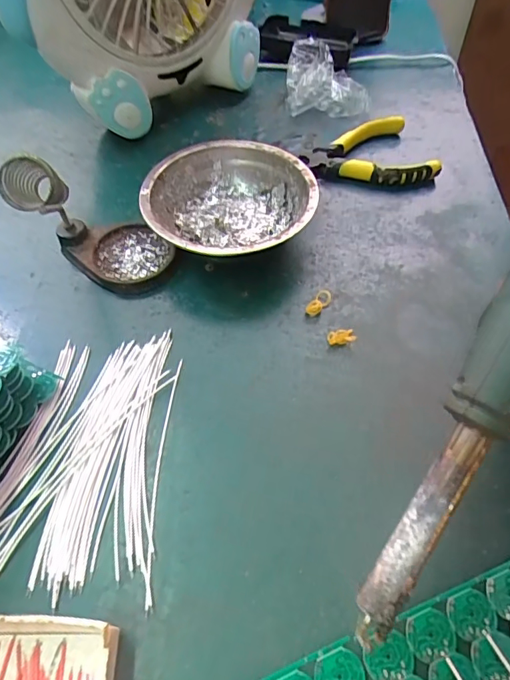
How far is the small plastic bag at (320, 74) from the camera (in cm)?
44.3
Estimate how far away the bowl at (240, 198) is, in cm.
35.8
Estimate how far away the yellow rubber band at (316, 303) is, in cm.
33.4
